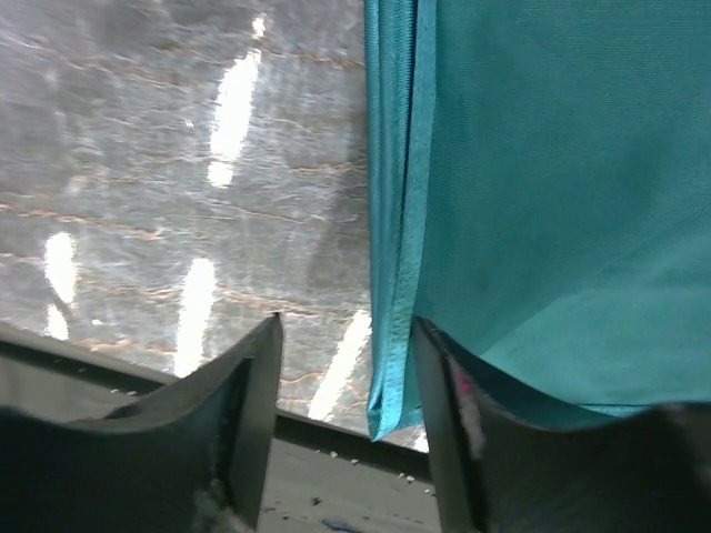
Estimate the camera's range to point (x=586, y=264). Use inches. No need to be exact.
6 inches

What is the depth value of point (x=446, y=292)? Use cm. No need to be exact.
16 centimetres

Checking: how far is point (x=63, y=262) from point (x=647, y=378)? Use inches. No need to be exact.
10 inches

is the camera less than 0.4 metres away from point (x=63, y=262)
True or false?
True

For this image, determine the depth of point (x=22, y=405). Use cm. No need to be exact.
23 centimetres

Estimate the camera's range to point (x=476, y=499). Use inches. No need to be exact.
3 inches

